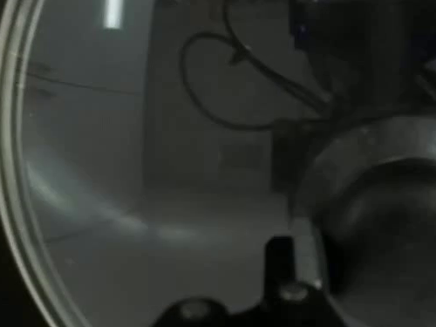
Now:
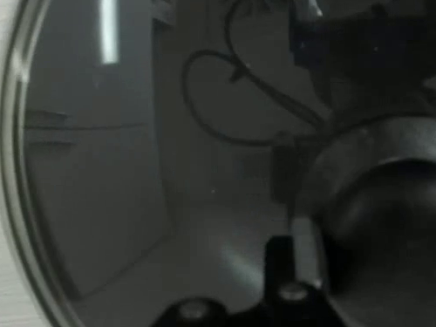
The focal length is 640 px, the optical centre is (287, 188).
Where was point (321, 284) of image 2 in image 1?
on the gripper
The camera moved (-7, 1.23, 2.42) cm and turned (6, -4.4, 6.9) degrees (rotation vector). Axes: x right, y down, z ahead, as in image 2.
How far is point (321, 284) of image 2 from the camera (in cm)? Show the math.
In image 1: it moves with the camera, so can't triangulate
Depth ≈ 13.0 cm
